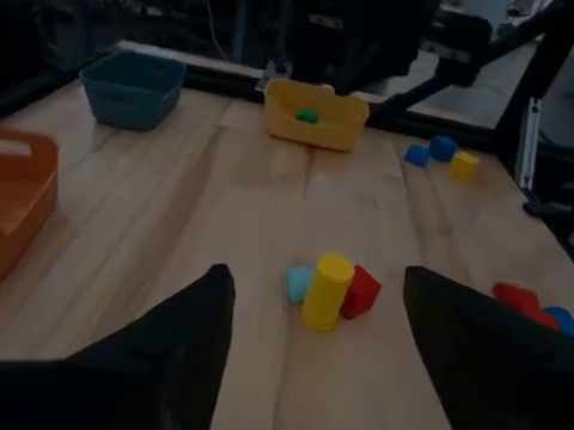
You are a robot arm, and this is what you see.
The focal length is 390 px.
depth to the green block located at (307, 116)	58.4 centimetres.
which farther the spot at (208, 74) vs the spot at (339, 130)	The spot at (208, 74).
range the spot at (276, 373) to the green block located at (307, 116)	40.8 centimetres.
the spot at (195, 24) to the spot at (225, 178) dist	314.8 centimetres.
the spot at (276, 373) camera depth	27.3 centimetres.
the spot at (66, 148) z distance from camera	45.4 centimetres.
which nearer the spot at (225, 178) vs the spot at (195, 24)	The spot at (225, 178).
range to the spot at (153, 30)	314.3 centimetres.
